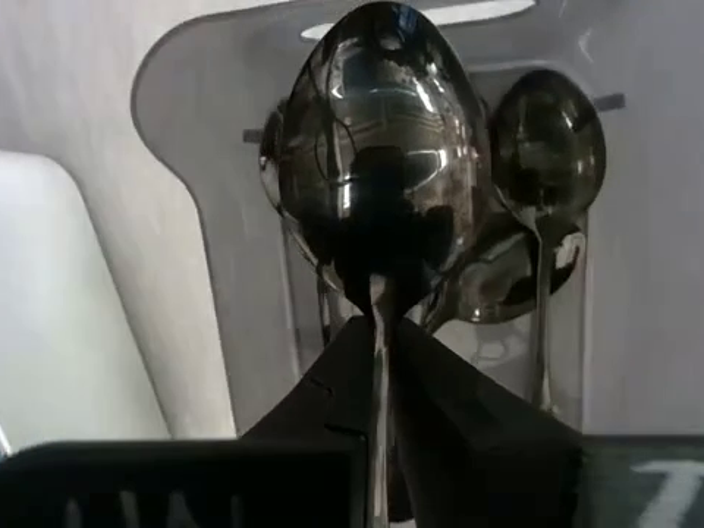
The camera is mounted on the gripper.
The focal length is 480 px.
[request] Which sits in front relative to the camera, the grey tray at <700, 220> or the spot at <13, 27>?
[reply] The grey tray at <700, 220> is the nearer one.
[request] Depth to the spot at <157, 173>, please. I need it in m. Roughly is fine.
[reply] Maybe 0.21 m.
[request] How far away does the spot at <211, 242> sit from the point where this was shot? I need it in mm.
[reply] Approximately 214 mm.
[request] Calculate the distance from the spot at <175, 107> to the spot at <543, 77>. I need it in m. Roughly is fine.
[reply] roughly 0.15 m
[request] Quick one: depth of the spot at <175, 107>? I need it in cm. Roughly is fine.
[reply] Around 20 cm.
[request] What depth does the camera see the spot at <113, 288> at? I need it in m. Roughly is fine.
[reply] It's 0.21 m away.
